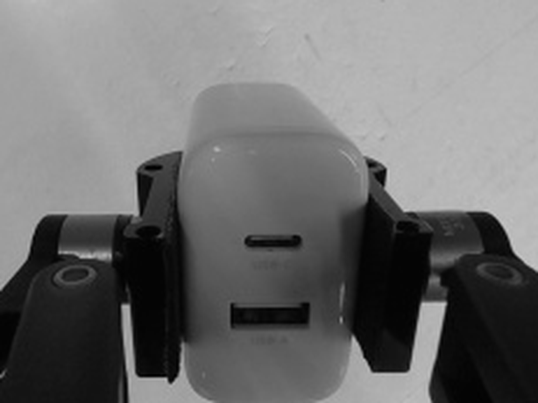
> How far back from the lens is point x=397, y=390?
roughly 27.5cm
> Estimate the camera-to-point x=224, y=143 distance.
roughly 8.6cm
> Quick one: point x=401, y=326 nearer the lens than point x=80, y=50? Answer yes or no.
yes
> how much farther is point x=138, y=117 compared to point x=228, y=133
roughly 14.7cm
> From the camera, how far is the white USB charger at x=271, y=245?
roughly 9.0cm
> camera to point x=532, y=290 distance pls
roughly 7.4cm
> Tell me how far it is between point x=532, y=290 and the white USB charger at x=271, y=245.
roughly 3.9cm
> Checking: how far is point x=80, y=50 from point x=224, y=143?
roughly 17.2cm
